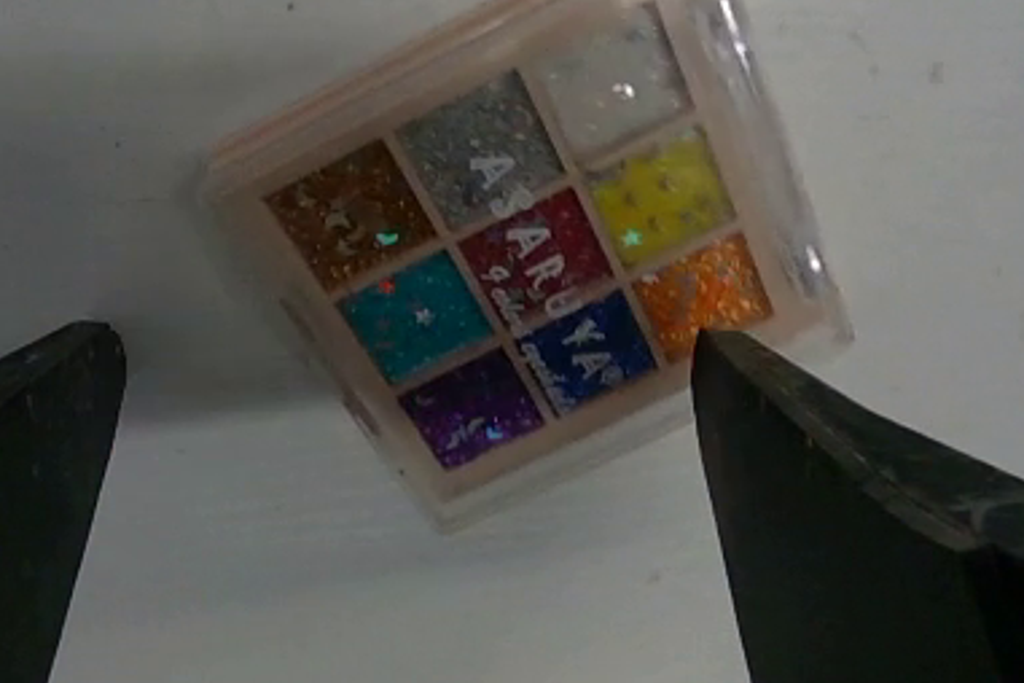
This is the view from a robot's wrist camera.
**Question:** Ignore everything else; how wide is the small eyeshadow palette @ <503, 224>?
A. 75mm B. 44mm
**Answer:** A

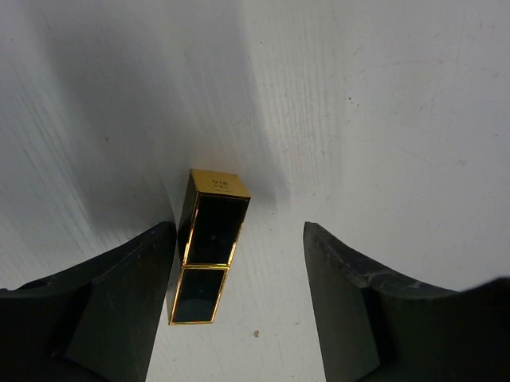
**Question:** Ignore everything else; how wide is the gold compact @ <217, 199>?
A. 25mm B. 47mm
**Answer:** A

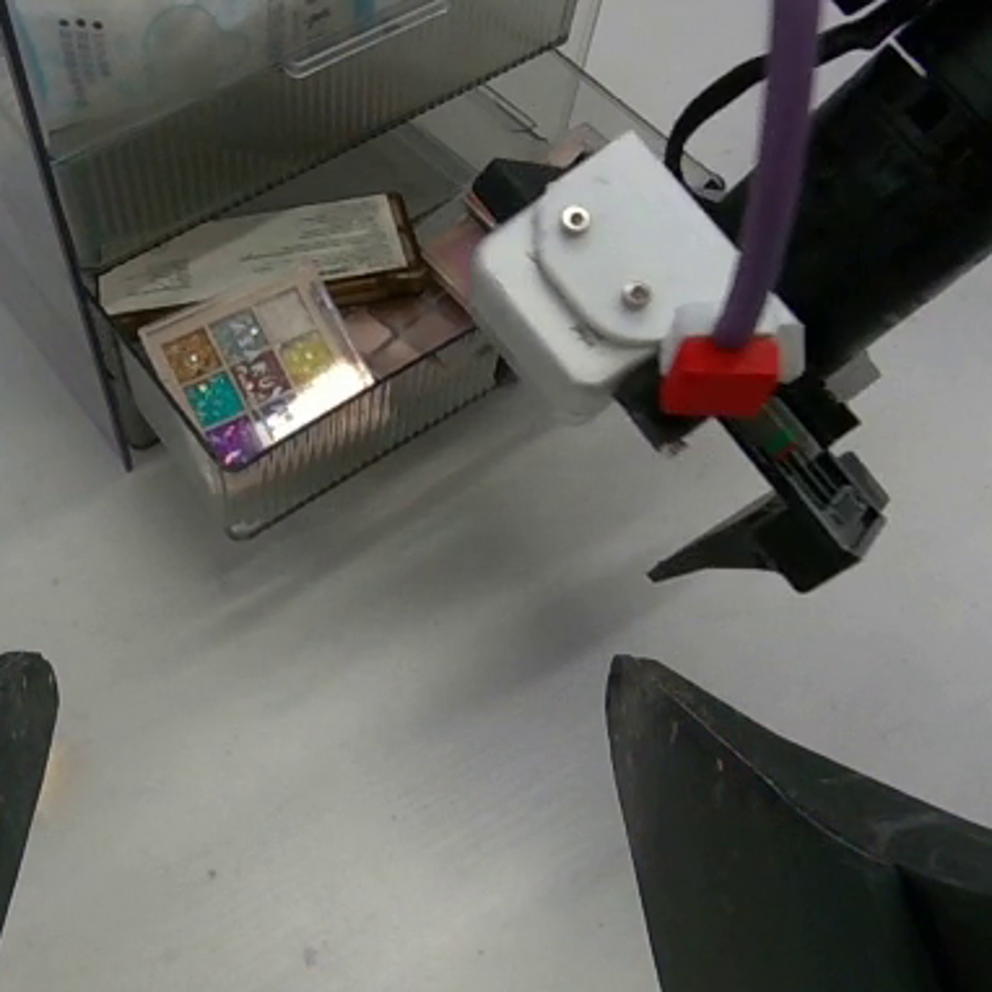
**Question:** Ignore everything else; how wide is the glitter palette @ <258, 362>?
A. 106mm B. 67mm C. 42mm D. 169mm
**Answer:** B

